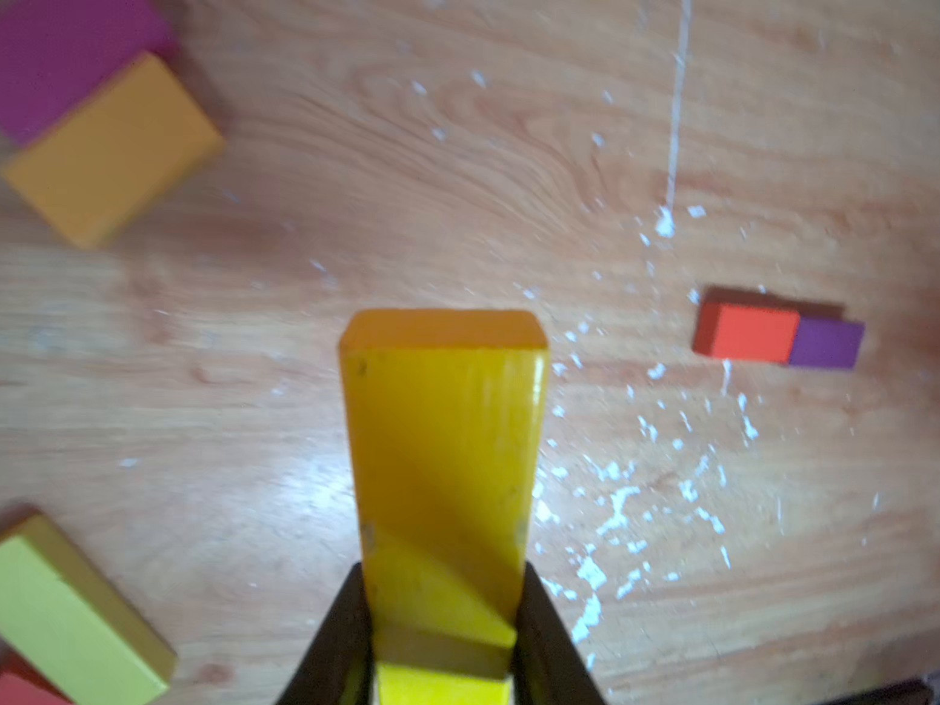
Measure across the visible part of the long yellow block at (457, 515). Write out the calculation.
Real span ≈ 3.0 cm
Edge pixels: (357, 514), (530, 516)
Span in pixels = √((530 - 357)² + (516 - 514)²) = 173 px
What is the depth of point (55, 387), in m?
0.155
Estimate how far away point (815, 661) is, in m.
0.340
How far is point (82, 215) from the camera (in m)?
0.135
